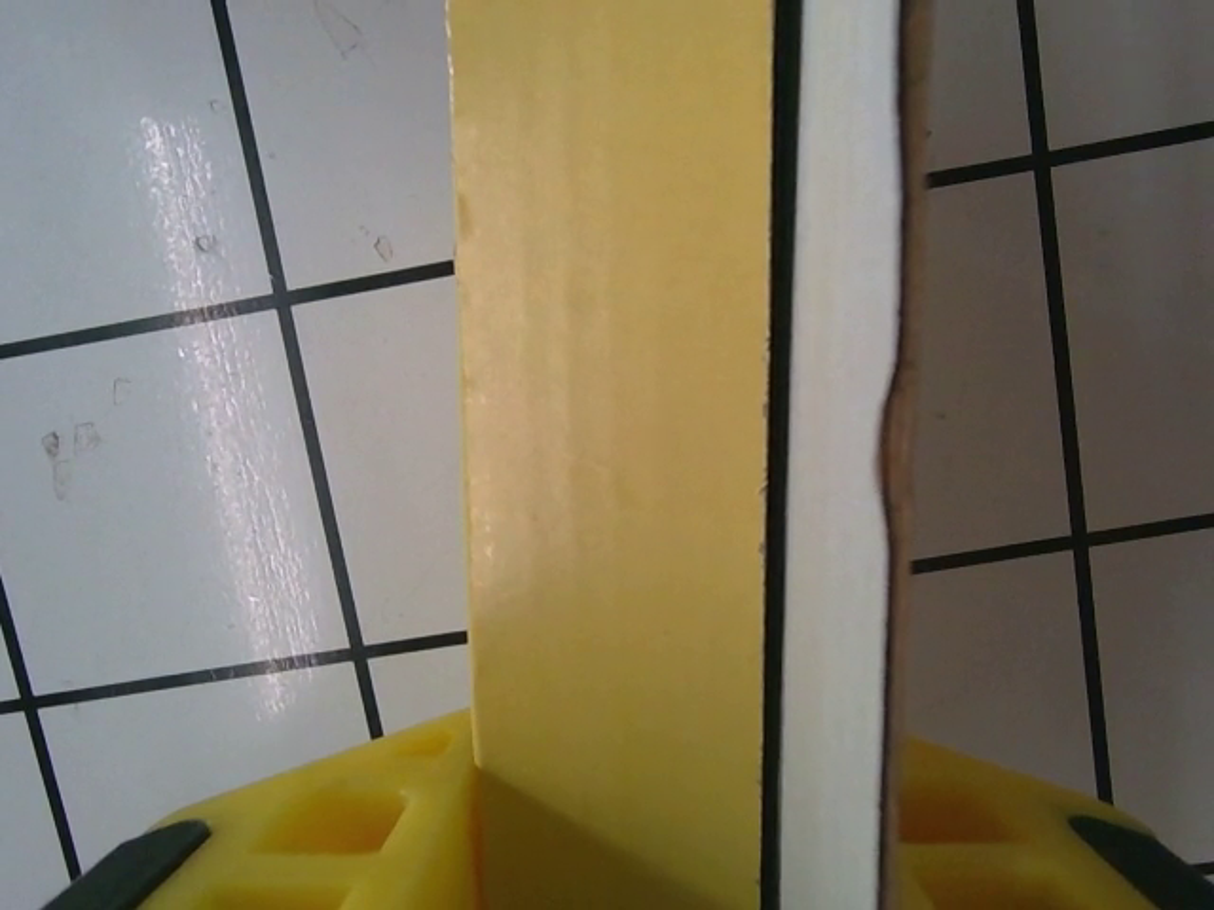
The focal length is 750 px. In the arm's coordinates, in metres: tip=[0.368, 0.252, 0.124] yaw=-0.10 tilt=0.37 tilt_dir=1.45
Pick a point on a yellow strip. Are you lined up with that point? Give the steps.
Yellow strip: at (613, 122)
Where the gripper would land: (623, 739)
Gap right in the picture ≈ -0.001 m
Gap up in the picture ≈ 0.066 m
Picture right, in the arm's axes = (cos(yaw), sin(yaw)) = (cos(-0.10), sin(-0.10)) = (0.995, -0.100)
Picture up, in the arm's axes = (-sin(yaw), cos(yaw)) = (0.100, 0.995)
Move = gap right * picture right + gap up * picture up = -0.001 * (0.995, -0.100) + 0.066 * (0.100, 0.995) = (0.006, 0.066) m
New position = tip + move = (0.368, 0.252) + (0.006, 0.066) = (0.374, 0.318) m
Length of the move = sqrt(0.006^2 + 0.066^2) = 0.066 m
Lined up (within 0.02 m)? 0.066 >= 0.02, so no
